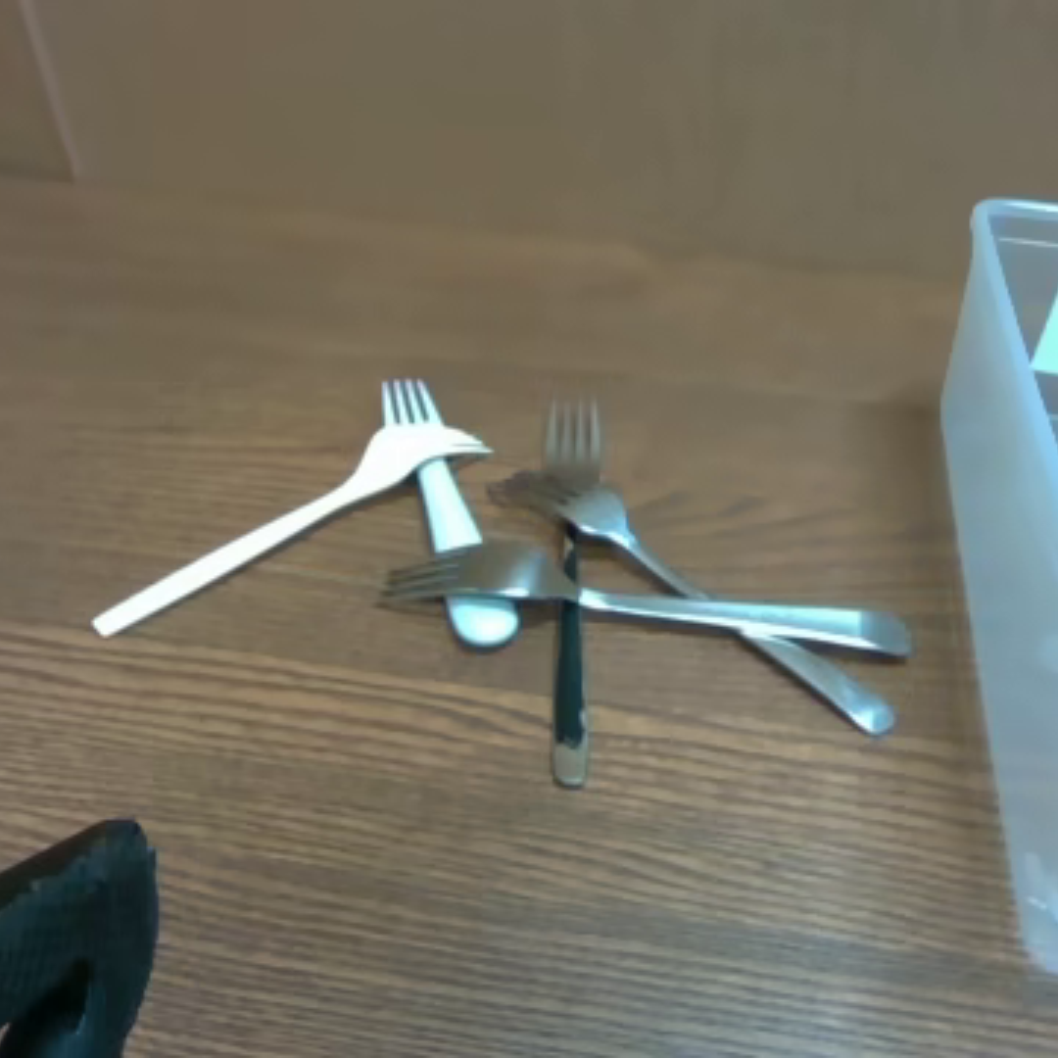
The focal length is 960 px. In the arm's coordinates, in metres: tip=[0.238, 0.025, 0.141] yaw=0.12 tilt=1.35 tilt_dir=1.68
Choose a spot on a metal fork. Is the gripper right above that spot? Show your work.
Metal fork: pixel (509, 571)
Going straight down, the gripper lands: below the image
Error right in the image: about -0.030 m
Error up in the image: about 0.196 m
Image right, in the arm's axes = (cos(yaw), sin(yaw)) = (cos(0.12), sin(0.12)) = (0.993, 0.120)
Image up, in the arm's axes = (-sin(yaw), cos(yaw)) = (-0.120, 0.993)
Move = error right * image right + error up * image up = -0.030 * (0.993, 0.120) + 0.196 * (-0.120, 0.993) = (-0.053, 0.191) m
New position = tip + move = (0.238, 0.025) + (-0.053, 0.191) = (0.185, 0.216) m
Length of the move = sqrt((-0.053)^2 + 0.191^2) = 0.198 m
Lined up (within 0.02 m)? 0.198 >= 0.02, so no
